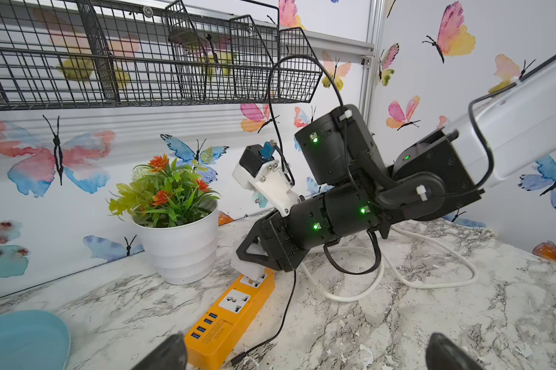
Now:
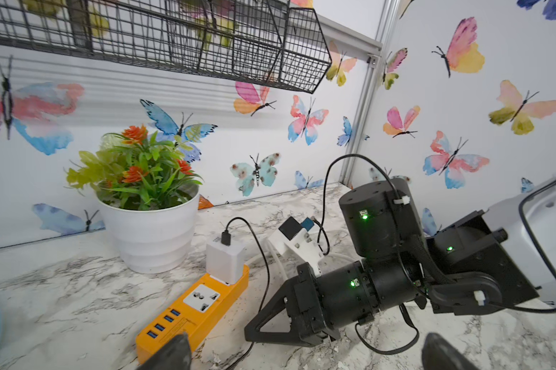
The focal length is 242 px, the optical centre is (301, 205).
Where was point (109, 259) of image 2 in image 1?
[148, 276]
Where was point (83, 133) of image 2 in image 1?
[118, 170]
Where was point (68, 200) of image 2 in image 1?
[110, 230]
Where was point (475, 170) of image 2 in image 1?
hidden
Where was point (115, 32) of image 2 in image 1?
[135, 82]
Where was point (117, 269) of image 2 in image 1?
[155, 283]
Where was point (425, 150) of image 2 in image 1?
hidden
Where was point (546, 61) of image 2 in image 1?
[537, 28]
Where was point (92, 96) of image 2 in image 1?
[121, 138]
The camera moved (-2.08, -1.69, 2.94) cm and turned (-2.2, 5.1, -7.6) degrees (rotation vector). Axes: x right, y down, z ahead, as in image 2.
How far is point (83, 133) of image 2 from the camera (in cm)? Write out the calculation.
In image 1: (118, 170)
Lens distortion: small
Without the rotation = (118, 170) rotated by (2.2, -5.1, 7.6) degrees = (87, 130)
Disparity in x = 87 − 83 = 4 px, too small to triangulate
Depth ≈ 38.3 cm
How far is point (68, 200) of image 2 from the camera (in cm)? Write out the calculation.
In image 1: (110, 230)
Lens distortion: small
Without the rotation = (110, 230) rotated by (2.2, -5.1, 7.6) degrees = (71, 193)
Disparity in y = 193 − 200 = -7 px, too small to triangulate
Depth ≈ 40.6 cm
